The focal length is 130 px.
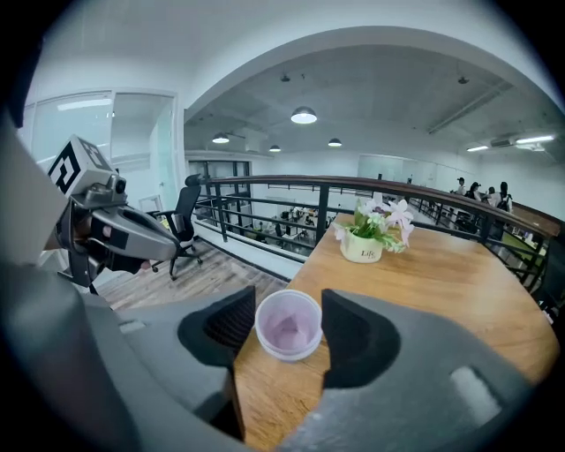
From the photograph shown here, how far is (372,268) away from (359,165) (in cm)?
605.7

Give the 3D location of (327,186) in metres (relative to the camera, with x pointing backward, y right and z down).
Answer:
(-0.913, 0.299, -0.252)

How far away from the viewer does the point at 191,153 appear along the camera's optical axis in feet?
12.149

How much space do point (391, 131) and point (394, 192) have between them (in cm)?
532.0

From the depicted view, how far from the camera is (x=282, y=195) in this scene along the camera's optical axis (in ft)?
20.973

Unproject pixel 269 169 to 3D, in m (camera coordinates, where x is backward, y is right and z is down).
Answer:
(-6.642, -0.801, -2.706)

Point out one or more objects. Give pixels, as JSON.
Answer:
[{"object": "pale purple cup", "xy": [288, 326]}]

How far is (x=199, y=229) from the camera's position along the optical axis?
2274 mm

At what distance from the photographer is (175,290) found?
1.050 m

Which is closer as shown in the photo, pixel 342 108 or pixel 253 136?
pixel 342 108

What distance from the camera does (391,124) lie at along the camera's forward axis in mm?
3346

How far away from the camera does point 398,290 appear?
24.1cm

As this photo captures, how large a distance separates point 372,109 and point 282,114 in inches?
117.82

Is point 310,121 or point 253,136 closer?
point 310,121

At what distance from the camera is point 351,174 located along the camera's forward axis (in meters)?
5.189

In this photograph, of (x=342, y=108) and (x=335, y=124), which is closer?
(x=342, y=108)

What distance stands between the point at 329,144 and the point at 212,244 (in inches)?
200.44

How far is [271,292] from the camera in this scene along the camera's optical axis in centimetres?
115.1
